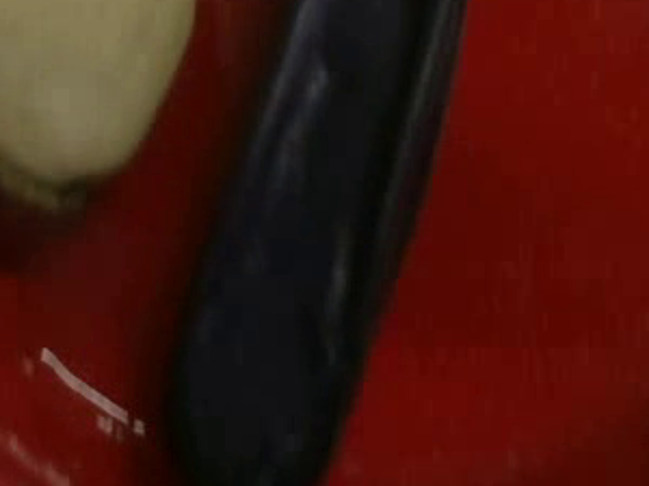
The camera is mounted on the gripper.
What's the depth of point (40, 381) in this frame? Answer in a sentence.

That's 26.8 cm.

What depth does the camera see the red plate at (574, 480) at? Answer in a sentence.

I'd say 26.6 cm.

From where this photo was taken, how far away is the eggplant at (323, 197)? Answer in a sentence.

I'd estimate 24.4 cm.

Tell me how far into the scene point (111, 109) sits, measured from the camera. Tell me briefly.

Roughly 24.2 cm from the viewpoint.

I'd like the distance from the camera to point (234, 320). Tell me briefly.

24.4 cm.

